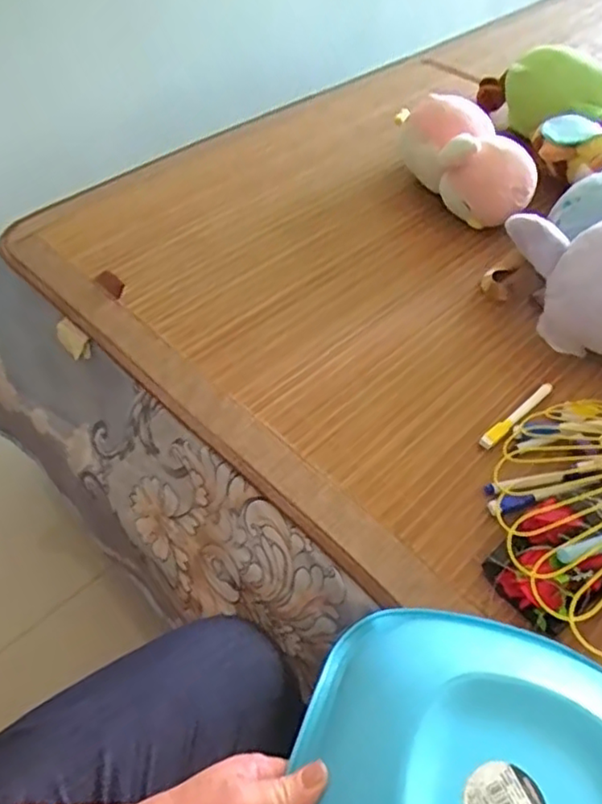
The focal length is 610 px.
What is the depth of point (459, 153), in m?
0.80
